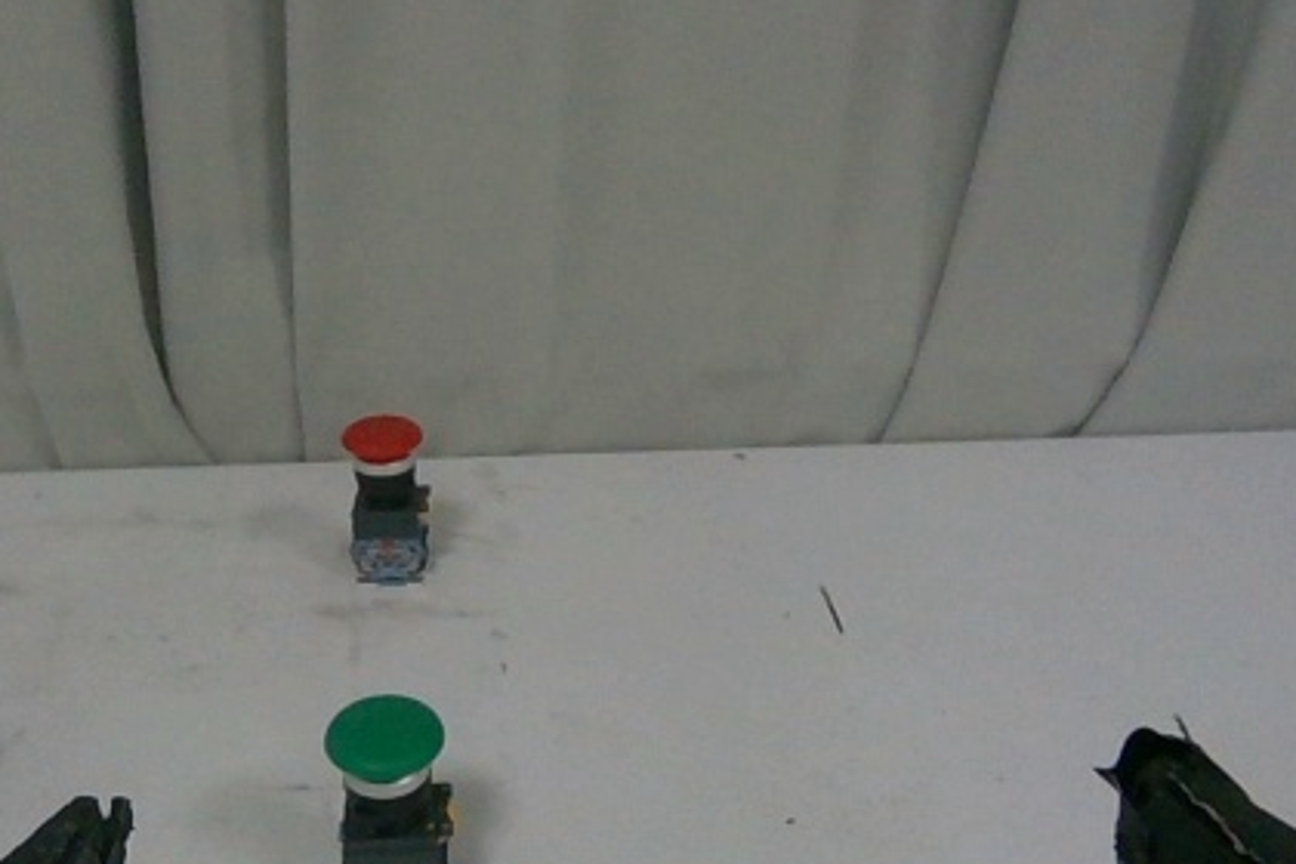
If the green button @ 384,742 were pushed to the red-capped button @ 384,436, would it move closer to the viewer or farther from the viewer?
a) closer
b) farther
b) farther
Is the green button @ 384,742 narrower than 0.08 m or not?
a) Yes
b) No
a) Yes
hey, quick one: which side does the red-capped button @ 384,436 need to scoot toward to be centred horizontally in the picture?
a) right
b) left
a) right
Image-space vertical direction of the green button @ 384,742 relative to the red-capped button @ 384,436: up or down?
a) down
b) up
a) down
